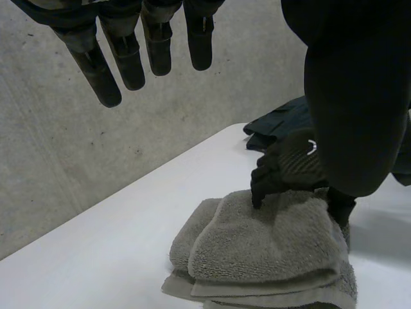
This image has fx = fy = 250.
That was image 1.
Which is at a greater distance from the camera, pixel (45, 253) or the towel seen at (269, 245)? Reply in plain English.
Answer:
Ranking pixel (45, 253) and the towel seen at (269, 245) by depth, the farther comes out as pixel (45, 253).
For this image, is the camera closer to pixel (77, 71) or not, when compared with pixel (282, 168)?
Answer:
No
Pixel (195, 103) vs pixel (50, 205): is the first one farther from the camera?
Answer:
Yes
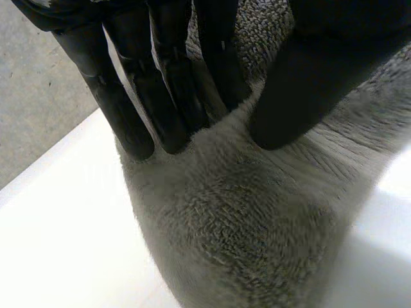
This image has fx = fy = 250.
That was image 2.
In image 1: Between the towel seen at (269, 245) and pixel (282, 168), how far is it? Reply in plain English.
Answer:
The direct distance between pixel (282, 168) and the towel seen at (269, 245) works out to 90 mm.
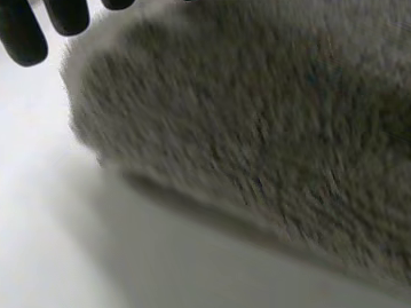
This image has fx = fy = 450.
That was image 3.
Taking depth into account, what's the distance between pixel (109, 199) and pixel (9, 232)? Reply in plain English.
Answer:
From pixel (109, 199) to pixel (9, 232) it is 55 mm.
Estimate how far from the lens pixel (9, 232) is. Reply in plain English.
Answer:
The estimated depth of pixel (9, 232) from the camera is 214 mm.
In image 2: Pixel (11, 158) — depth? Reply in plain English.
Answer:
From the lens, pixel (11, 158) is about 526 mm away.
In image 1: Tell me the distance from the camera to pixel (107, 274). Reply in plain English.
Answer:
The distance from the camera to pixel (107, 274) is 404 mm.
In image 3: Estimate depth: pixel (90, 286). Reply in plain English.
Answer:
The camera sees pixel (90, 286) at a depth of 170 mm.
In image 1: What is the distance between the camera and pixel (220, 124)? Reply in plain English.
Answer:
The camera depth at pixel (220, 124) is 994 mm.
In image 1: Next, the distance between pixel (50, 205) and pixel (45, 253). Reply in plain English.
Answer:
From pixel (50, 205) to pixel (45, 253) it is 127 mm.
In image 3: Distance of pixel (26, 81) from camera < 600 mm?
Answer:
Yes
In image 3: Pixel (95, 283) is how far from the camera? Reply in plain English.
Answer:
In camera coordinates, pixel (95, 283) has a depth of 170 mm.
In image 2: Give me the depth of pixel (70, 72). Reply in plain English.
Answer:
The camera sees pixel (70, 72) at a depth of 548 mm.
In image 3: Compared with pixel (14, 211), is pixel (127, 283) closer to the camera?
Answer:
Yes
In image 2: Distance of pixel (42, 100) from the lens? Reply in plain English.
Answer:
Relative to the camera, pixel (42, 100) sits at a depth of 533 mm.
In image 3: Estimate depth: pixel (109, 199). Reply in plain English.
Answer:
The estimated depth of pixel (109, 199) from the camera is 203 mm.
